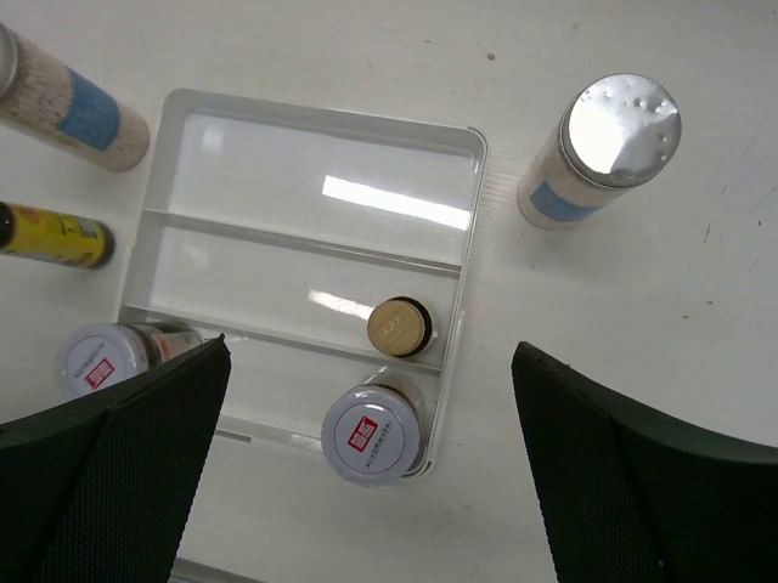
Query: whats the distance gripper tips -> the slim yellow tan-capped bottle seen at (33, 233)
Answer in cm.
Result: roughly 31.9 cm
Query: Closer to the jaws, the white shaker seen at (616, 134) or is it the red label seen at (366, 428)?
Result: the red label
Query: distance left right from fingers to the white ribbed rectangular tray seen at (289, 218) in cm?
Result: 7.9 cm to the left
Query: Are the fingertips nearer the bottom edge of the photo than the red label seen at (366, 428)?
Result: no
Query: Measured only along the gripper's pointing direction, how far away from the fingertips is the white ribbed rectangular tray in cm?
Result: roughly 22.6 cm
